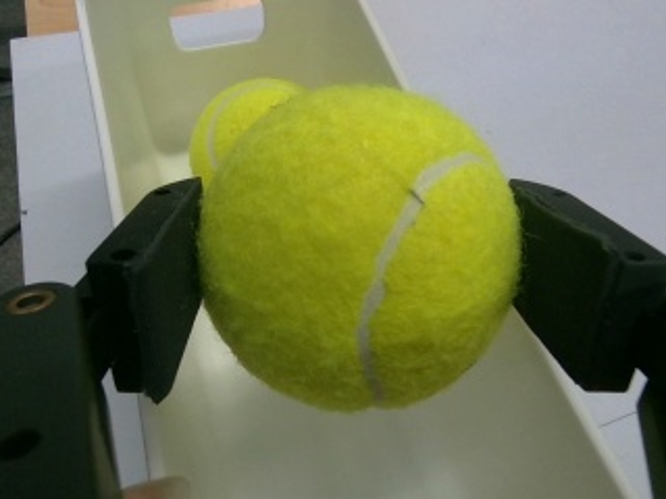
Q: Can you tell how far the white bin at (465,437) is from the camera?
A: roughly 160 mm
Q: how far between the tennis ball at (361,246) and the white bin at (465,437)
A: roughly 125 mm
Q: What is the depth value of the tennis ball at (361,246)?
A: roughly 63 mm
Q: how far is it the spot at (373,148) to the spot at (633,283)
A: roughly 48 mm
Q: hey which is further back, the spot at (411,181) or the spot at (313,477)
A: the spot at (313,477)
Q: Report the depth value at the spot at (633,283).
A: roughly 73 mm
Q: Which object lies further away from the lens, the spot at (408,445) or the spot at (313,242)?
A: the spot at (408,445)
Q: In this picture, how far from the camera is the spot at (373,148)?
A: roughly 66 mm
